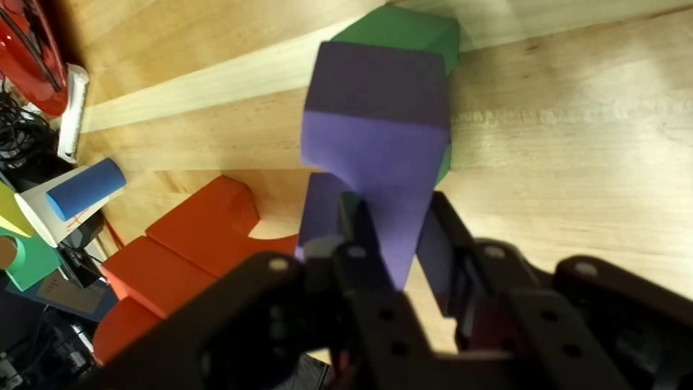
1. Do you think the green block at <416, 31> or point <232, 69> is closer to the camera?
The green block at <416, 31> is nearer.
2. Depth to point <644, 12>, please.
Close to 16.4 centimetres.
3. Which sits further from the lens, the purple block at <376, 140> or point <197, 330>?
It would be the purple block at <376, 140>.
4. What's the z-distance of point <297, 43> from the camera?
The camera is 26.5 centimetres from point <297, 43>.
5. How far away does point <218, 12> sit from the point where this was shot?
29.3 centimetres, roughly.
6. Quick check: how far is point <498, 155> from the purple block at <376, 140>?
It comes to 9.6 centimetres.
